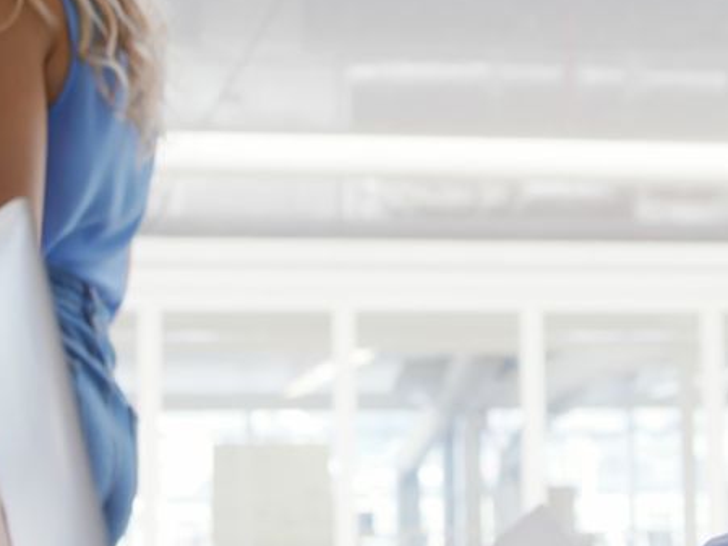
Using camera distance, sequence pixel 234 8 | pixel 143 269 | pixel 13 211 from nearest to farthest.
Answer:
1. pixel 13 211
2. pixel 234 8
3. pixel 143 269

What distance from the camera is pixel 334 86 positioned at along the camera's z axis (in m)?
5.26

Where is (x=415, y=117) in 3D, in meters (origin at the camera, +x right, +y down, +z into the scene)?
(0.17, -0.50, 5.48)

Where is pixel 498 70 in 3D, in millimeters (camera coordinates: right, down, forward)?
(411, -621, 5240)

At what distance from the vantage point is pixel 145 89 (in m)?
1.71

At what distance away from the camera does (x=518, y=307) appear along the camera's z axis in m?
6.10

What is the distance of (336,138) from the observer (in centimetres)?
538

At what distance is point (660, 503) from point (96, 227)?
16.6 ft

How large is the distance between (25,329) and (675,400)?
6086mm

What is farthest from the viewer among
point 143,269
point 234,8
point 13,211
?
point 143,269

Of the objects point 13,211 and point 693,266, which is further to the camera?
point 693,266

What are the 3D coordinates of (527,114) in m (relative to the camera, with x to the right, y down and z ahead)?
(0.53, -0.51, 5.49)

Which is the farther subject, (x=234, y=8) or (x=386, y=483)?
(x=386, y=483)

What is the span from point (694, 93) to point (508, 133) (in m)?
0.62

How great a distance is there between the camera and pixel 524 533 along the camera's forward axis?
2.00 metres

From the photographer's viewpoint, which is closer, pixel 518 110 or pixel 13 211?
pixel 13 211

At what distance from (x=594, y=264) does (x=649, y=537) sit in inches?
43.6

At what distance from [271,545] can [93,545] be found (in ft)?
17.8

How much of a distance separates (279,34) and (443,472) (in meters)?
2.08

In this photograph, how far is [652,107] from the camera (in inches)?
216

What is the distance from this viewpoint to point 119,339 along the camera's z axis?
6023mm

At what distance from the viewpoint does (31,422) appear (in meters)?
0.62

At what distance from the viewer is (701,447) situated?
21.2 ft
